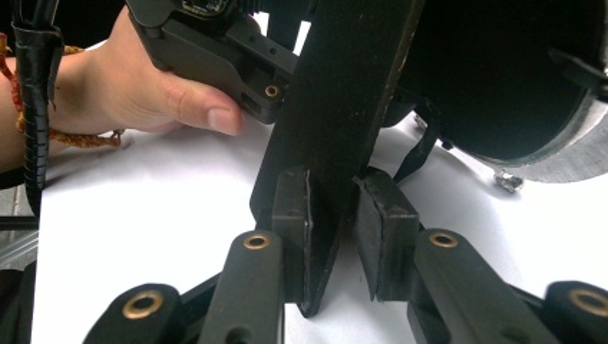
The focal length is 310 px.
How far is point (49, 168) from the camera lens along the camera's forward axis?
0.790ft

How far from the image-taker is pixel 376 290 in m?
0.079

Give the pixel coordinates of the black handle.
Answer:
(337,135)

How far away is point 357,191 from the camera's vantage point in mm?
89

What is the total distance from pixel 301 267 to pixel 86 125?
204 mm

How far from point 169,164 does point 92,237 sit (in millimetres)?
63

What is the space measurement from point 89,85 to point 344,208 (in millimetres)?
178

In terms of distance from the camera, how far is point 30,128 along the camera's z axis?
0.194 metres

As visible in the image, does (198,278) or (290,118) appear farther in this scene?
(198,278)

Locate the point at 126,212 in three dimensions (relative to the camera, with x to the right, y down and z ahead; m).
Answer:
(-0.109, 0.026, 0.192)

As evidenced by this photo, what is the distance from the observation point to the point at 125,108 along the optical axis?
171 millimetres

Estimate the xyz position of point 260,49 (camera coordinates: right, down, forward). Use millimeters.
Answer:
(-19, -53, 135)

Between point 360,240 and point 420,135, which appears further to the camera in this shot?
point 420,135

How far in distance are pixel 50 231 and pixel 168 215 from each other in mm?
81

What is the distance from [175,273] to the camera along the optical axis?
157mm

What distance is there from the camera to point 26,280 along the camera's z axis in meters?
0.247

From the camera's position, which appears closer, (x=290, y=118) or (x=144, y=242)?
(x=290, y=118)

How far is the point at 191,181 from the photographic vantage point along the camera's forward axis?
0.199 m
